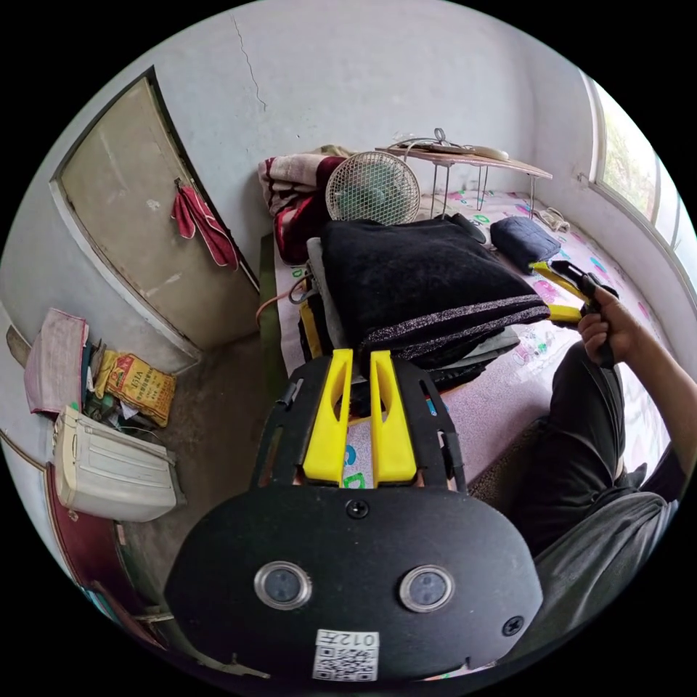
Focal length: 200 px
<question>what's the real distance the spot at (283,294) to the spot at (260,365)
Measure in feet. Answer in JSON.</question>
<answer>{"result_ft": 3.1}</answer>
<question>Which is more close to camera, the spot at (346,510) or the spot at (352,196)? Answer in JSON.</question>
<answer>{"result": "spot at (346,510)"}</answer>
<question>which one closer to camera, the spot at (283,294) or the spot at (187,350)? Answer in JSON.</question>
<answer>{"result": "spot at (283,294)"}</answer>
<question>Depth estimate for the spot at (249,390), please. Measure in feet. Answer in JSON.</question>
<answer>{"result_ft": 4.8}</answer>
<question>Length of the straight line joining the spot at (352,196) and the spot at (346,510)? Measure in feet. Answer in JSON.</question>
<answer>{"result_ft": 2.7}</answer>
